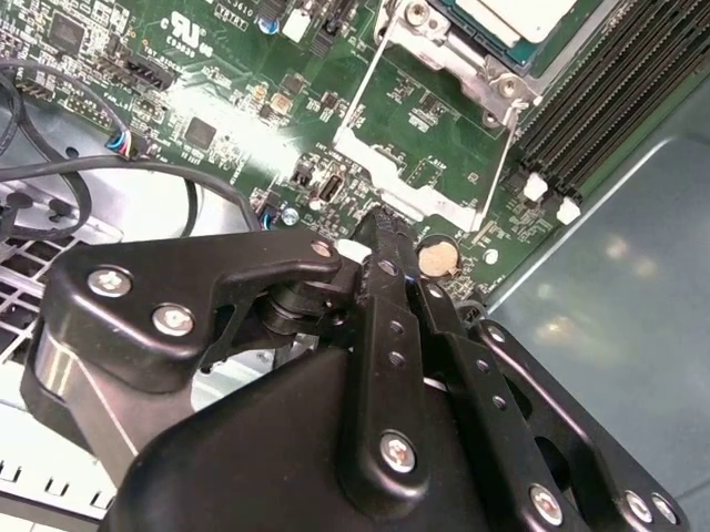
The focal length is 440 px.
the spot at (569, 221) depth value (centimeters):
19.1
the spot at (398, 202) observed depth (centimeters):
20.3
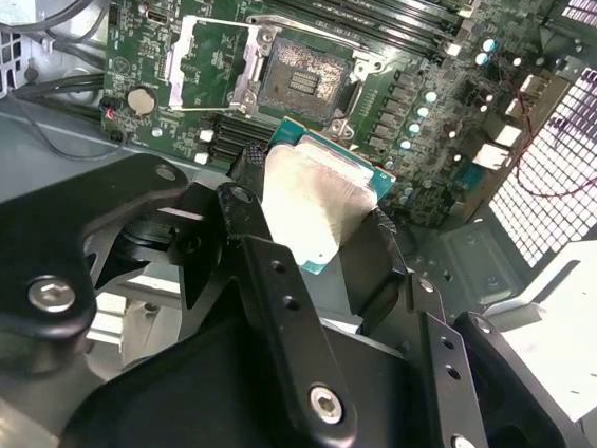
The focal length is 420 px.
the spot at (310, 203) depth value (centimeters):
14.7
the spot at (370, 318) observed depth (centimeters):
12.4
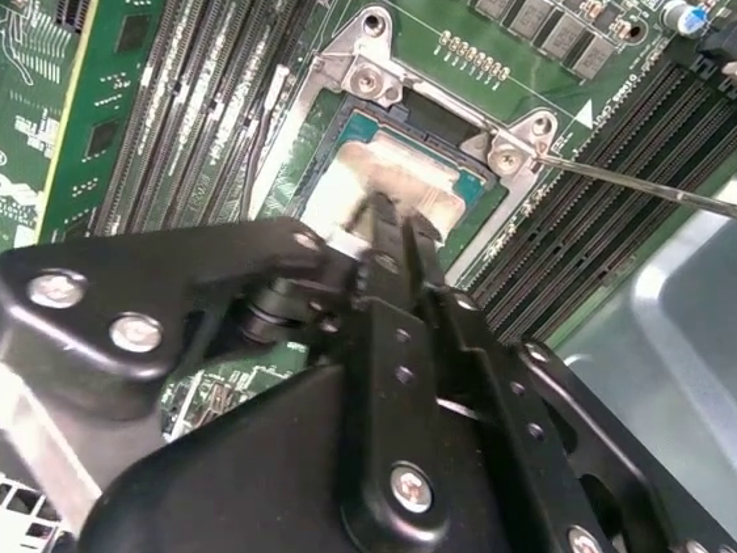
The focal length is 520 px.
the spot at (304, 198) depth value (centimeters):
16.1
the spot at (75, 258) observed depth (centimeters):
7.2
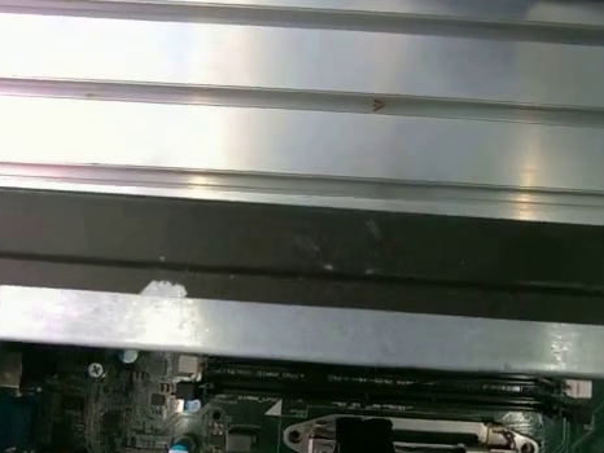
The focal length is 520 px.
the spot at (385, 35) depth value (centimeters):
24.7
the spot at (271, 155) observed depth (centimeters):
24.2
